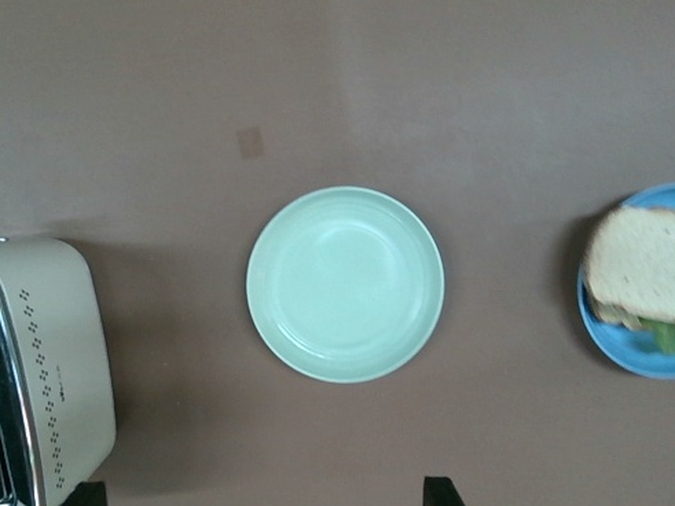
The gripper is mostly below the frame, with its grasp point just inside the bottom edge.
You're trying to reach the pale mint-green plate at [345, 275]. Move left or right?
right
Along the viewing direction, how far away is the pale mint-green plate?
55.6 cm
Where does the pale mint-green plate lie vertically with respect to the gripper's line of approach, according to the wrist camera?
4.2 cm up
